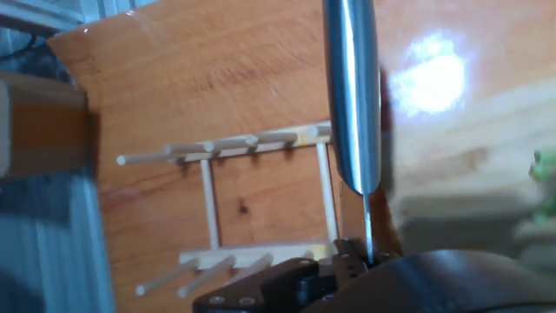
Operator: How far into the scene is the spot at pixel x=228, y=238, counting from the camera?
[A] 85.4 centimetres [B] 22.2 centimetres [C] 11.3 centimetres [D] 43.5 centimetres
Robot: D
Operator: I need to know which of the spot at pixel x=297, y=203 and the spot at pixel x=102, y=279 is farther from the camera.
[A] the spot at pixel x=102, y=279 [B] the spot at pixel x=297, y=203
Robot: A
Operator: Which one is closer to the lens, the spot at pixel x=169, y=120 or the spot at pixel x=184, y=288, in this image?
[A] the spot at pixel x=169, y=120 [B] the spot at pixel x=184, y=288
Robot: B
Operator: How far into the scene is the spot at pixel x=86, y=176, counting from the camera?
[A] 514.6 centimetres [B] 236.0 centimetres [C] 49.7 centimetres [D] 108.3 centimetres
Robot: C
Operator: Tell me the distance between the spot at pixel x=86, y=176 and the spot at pixel x=169, y=120.
[A] 8.5 centimetres [B] 14.2 centimetres
Robot: B
Operator: Please report the distance between the lens and the spot at pixel x=169, y=77.
[A] 70.6 centimetres [B] 173.5 centimetres [C] 45.0 centimetres [D] 110.7 centimetres
Robot: C
Operator: What's the spatial distance between the spot at pixel x=169, y=77 and the spot at pixel x=297, y=203?
[A] 52.9 centimetres [B] 85.0 centimetres [C] 32.9 centimetres [D] 20.5 centimetres
Robot: D
